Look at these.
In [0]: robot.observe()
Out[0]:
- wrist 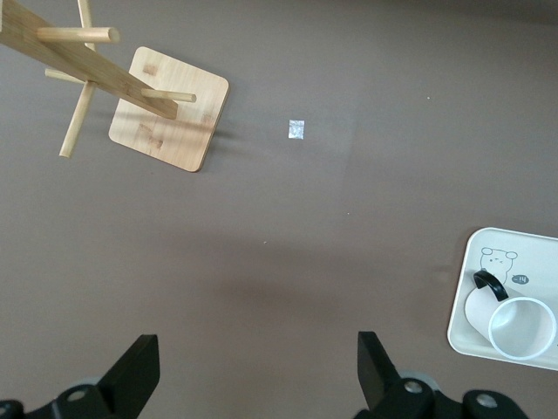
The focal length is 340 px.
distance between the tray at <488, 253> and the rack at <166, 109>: 56.4 centimetres
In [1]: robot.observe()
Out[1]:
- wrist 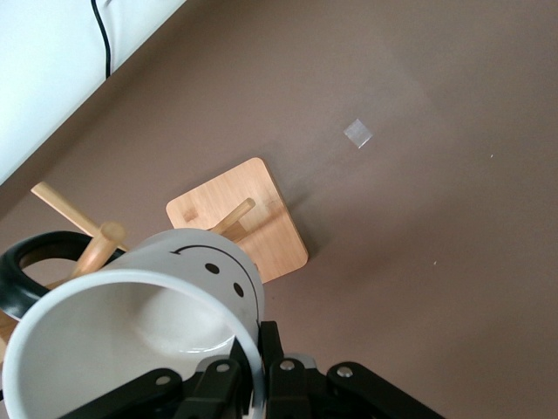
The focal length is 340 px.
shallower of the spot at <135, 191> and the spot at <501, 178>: the spot at <501, 178>
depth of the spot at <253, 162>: 44.9 centimetres
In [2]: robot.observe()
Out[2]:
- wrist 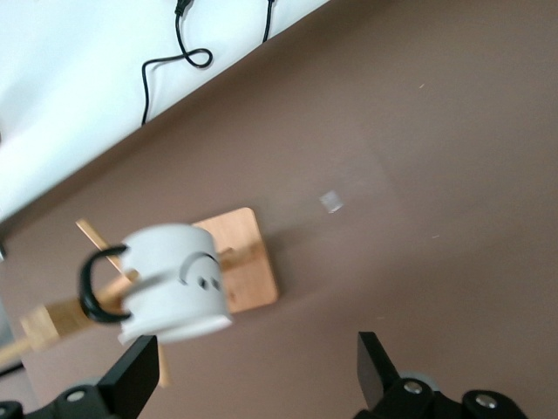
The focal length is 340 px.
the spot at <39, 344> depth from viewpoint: 24.2 centimetres
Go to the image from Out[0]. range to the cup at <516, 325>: 55.8 centimetres
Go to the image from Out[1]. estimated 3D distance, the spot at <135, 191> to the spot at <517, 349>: 55.6 centimetres
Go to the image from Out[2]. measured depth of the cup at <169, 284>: 26.1 centimetres
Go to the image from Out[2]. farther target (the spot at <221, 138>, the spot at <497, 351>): the spot at <221, 138>
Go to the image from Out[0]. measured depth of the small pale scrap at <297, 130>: 54.8 centimetres
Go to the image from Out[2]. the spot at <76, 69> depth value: 63.9 centimetres
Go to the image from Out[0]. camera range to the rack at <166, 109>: 51.0 centimetres
